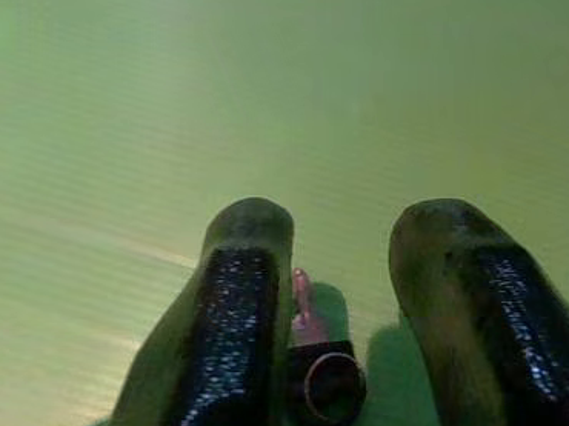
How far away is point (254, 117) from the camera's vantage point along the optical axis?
15.7 centimetres

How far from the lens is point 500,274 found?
7.1 cm

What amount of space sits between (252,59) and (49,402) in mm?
98

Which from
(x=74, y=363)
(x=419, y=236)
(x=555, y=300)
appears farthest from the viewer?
(x=74, y=363)

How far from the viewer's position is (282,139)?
0.506ft

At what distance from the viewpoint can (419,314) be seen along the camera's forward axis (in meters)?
0.091

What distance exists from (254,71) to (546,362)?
0.121m

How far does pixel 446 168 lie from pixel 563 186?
3.0 centimetres

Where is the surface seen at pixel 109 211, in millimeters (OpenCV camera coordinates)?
(-40, 0, 142)

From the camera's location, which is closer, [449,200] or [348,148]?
[449,200]

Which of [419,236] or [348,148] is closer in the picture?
[419,236]

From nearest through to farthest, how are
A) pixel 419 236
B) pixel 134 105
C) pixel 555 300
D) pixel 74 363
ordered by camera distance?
pixel 555 300 < pixel 419 236 < pixel 74 363 < pixel 134 105

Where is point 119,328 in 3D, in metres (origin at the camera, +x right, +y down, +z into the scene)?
(-0.034, 0.024, 0.129)

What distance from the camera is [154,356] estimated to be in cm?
6.6

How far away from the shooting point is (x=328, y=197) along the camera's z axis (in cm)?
14.6

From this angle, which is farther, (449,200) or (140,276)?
(140,276)

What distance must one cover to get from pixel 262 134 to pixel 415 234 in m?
0.073

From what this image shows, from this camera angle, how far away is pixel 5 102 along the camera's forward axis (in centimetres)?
15.5

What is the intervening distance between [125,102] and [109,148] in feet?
0.047

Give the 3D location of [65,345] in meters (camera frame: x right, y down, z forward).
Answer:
(-0.044, 0.027, 0.127)

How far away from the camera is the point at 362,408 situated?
115 millimetres

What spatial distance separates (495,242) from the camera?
3.01 inches

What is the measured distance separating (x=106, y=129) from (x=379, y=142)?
0.068 m
